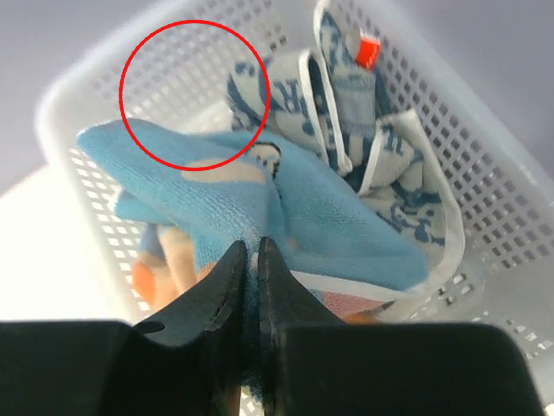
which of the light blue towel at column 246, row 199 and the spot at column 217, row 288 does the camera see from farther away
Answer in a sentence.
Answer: Of the light blue towel at column 246, row 199 and the spot at column 217, row 288, the one with the larger depth is the light blue towel at column 246, row 199.
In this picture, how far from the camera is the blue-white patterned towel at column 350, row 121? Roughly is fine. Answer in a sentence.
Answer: The distance between the lens and the blue-white patterned towel at column 350, row 121 is 0.30 m.
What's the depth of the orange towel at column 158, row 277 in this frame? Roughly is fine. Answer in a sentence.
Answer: Measured from the camera, the orange towel at column 158, row 277 is 0.26 m away.
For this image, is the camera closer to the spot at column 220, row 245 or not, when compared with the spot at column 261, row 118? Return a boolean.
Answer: True
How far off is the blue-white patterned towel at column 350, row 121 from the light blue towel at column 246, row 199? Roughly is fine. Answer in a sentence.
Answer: The 3D distance between the light blue towel at column 246, row 199 and the blue-white patterned towel at column 350, row 121 comes to 0.15 m.
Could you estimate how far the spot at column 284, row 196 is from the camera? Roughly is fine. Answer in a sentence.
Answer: The distance between the lens and the spot at column 284, row 196 is 0.24 m.
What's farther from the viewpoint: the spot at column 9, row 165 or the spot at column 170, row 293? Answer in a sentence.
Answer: Between the spot at column 9, row 165 and the spot at column 170, row 293, the greater distance from the camera belongs to the spot at column 9, row 165.
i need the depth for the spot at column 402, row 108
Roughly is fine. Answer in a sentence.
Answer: Relative to the camera, the spot at column 402, row 108 sits at a depth of 0.30 m.
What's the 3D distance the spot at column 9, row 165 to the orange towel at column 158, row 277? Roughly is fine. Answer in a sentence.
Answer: Going straight from the spot at column 9, row 165 to the orange towel at column 158, row 277 covers 0.24 m.
